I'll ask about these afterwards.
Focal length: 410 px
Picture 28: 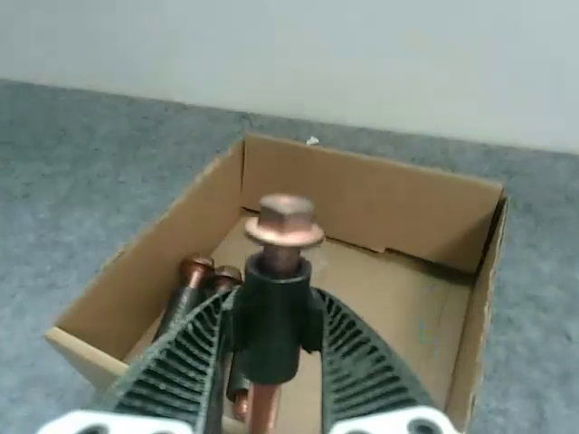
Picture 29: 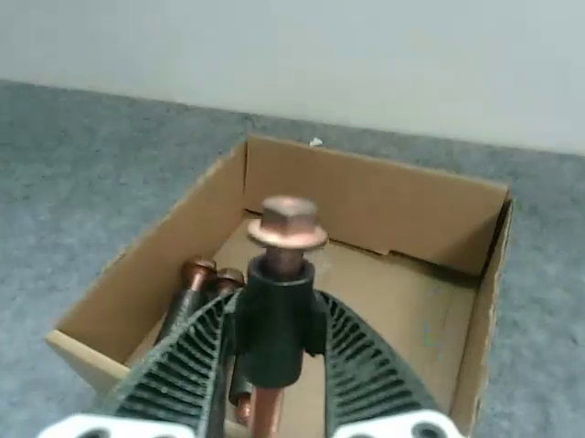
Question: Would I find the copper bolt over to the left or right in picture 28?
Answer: left

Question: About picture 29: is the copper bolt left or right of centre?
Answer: left

